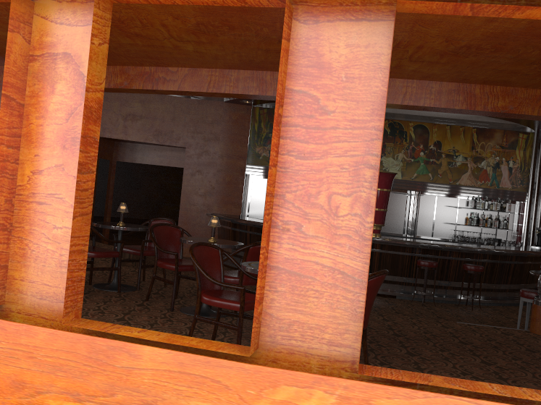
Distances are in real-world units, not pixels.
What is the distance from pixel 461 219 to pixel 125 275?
8.92 metres

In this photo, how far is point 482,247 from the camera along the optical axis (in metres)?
11.7

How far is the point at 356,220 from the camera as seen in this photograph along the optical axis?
104 inches

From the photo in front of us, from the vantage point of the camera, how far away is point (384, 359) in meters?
5.32

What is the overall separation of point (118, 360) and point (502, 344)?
16.0ft

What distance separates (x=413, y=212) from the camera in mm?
14496

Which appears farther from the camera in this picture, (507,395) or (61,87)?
(61,87)

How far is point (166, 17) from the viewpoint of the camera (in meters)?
3.82

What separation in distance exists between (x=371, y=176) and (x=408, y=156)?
40.0ft

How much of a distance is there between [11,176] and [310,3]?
5.15 feet

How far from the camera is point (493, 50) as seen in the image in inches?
153

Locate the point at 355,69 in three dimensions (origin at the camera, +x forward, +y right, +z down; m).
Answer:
(2.64, 0.35, -0.54)

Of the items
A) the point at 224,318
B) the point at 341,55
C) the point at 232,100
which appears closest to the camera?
the point at 341,55

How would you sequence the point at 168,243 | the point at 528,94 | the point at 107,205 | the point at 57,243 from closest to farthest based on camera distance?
the point at 57,243
the point at 528,94
the point at 168,243
the point at 107,205

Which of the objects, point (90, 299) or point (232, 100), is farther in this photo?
point (232, 100)

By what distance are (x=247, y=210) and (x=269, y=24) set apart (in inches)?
439

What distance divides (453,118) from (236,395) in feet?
42.1

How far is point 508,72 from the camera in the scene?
4.45 m

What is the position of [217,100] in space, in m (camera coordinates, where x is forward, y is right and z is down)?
(14.32, -1.19, -2.30)

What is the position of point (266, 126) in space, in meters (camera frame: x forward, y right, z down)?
(14.58, -0.08, -1.72)

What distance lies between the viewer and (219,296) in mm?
4816

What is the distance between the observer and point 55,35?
295 centimetres

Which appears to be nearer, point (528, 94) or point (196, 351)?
point (196, 351)
